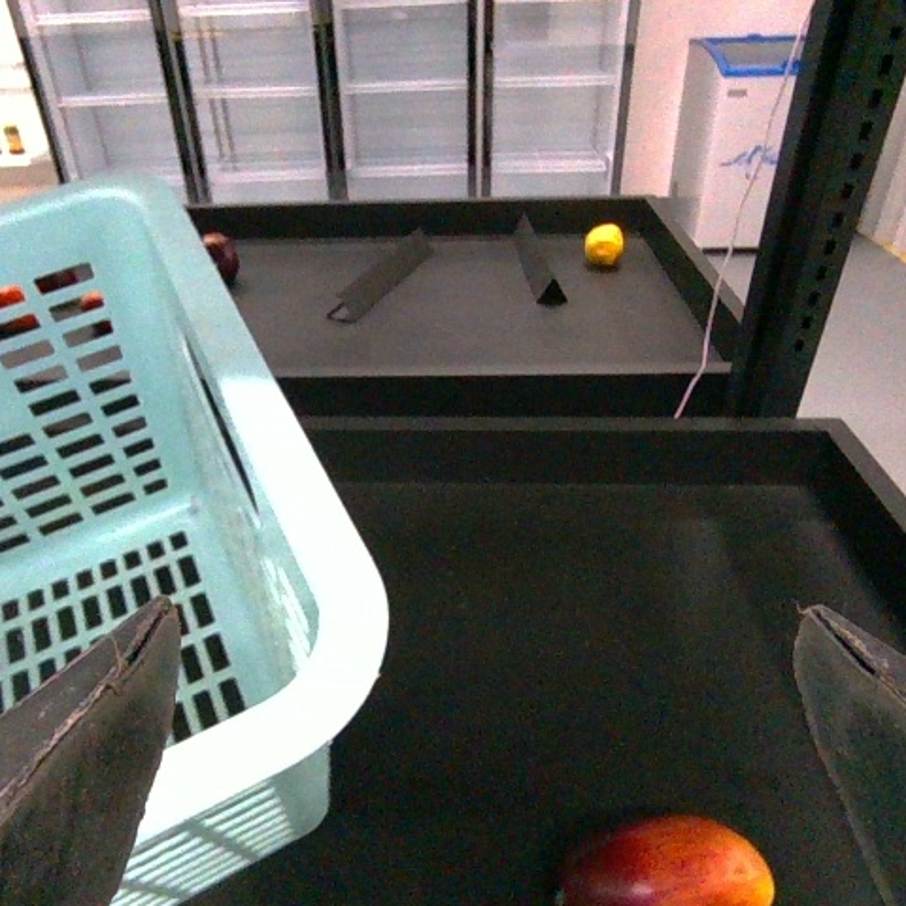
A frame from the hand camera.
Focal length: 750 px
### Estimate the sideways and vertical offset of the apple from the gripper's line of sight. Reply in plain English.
12.2 cm right and 32.7 cm down, roughly.

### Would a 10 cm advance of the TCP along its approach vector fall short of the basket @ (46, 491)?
Yes.

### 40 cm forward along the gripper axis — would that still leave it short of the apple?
No.

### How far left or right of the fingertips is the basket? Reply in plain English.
21.0 cm left, more or less.

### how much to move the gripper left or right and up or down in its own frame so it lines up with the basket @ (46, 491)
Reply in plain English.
It's 21.0 cm left and 14.2 cm down in the gripper's frame.

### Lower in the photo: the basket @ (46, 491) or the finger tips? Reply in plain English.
The finger tips are lower in the photo.

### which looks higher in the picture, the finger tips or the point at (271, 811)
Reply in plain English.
The finger tips are higher in the picture.

